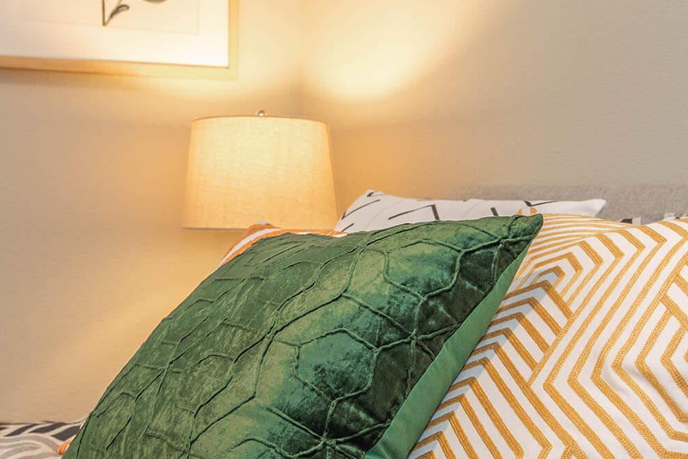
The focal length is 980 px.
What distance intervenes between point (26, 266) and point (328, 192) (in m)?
0.78

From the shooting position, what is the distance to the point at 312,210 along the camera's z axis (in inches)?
89.4

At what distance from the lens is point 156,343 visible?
116 centimetres

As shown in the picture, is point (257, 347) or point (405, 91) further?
point (405, 91)

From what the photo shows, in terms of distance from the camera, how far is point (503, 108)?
201cm

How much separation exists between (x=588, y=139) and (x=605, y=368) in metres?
0.96

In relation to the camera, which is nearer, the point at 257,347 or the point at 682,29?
the point at 257,347

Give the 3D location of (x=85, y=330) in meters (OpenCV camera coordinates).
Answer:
(-0.66, 0.26, 2.49)

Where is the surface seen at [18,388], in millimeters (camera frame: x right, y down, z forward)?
(-812, 397, 2421)

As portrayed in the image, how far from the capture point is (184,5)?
101 inches

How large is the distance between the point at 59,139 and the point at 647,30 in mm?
1441

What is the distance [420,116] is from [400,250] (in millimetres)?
1326

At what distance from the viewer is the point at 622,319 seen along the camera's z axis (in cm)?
93

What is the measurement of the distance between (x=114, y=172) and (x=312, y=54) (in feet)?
2.11

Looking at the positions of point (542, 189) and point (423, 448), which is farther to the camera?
point (542, 189)

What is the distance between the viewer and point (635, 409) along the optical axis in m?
0.88

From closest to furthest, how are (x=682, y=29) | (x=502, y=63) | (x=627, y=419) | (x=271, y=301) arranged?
(x=627, y=419) → (x=271, y=301) → (x=682, y=29) → (x=502, y=63)

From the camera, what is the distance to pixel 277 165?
224 cm

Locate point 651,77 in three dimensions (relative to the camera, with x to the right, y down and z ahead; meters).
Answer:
(0.51, -0.26, 1.68)

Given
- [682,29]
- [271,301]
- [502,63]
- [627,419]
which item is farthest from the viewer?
[502,63]

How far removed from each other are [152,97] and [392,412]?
5.82 feet

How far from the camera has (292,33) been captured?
9.09 feet

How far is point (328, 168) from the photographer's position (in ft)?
7.66
